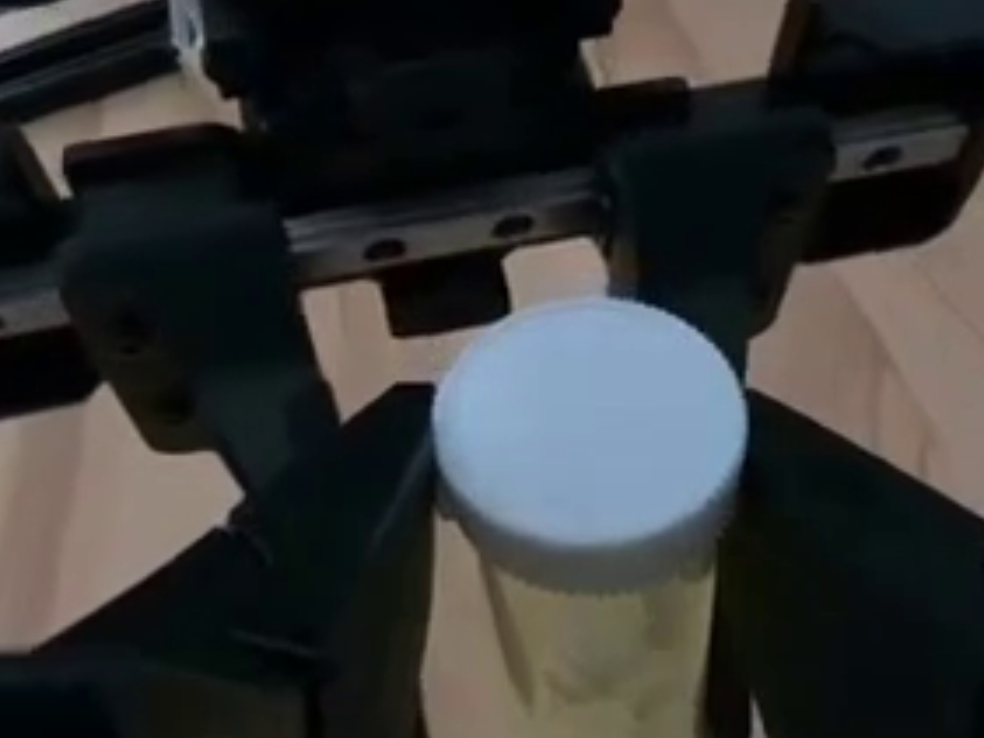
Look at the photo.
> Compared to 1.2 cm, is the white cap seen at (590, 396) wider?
Yes.
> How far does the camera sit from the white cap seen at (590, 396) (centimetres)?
Approximately 9.6 cm.
